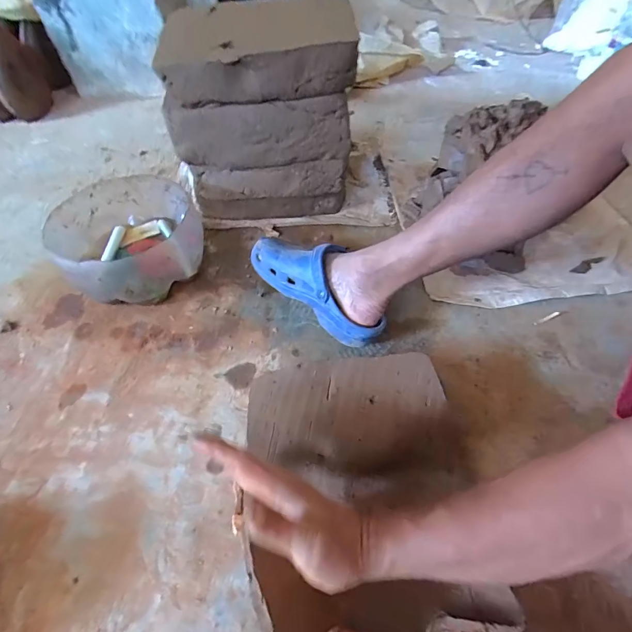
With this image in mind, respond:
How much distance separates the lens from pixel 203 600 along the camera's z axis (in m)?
0.38

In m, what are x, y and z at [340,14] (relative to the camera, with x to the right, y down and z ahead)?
(0.043, -0.527, 0.621)

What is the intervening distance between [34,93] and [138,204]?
809mm

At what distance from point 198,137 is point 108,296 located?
0.972 feet

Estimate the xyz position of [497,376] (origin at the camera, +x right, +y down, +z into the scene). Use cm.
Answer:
(27.3, 9.1, 53.4)

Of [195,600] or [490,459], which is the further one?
[490,459]

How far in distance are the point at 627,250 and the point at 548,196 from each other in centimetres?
41.4

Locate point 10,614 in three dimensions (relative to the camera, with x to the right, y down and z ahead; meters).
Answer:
(-0.326, 0.318, 0.379)

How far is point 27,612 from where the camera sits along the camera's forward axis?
1.245 ft

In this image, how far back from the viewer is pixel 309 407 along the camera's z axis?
44.6 centimetres

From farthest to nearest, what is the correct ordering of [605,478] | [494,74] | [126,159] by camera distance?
[494,74] > [126,159] > [605,478]

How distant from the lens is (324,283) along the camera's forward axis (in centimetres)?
52.9

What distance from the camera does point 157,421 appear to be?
1.648ft

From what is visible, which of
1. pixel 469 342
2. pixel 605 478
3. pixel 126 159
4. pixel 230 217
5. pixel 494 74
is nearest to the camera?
pixel 605 478

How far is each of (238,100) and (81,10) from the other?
87.6cm

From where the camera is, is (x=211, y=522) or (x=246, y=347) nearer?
(x=211, y=522)

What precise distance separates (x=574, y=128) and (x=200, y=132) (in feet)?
1.67

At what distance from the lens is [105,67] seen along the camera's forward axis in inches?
44.35

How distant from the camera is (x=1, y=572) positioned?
0.40 metres

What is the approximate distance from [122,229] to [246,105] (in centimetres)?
34.3

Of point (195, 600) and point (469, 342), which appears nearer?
point (195, 600)

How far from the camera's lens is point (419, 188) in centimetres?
78.5

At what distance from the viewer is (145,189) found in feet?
2.25
